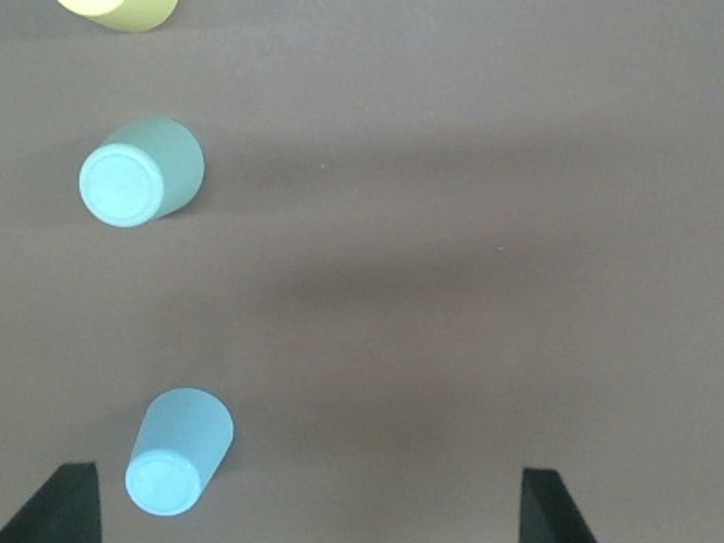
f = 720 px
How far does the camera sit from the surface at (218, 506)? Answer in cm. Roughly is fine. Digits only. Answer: 64
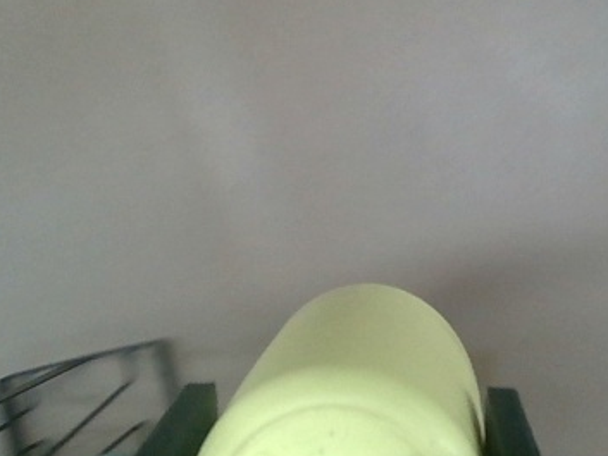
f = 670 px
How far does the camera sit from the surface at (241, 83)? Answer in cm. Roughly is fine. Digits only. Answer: 47
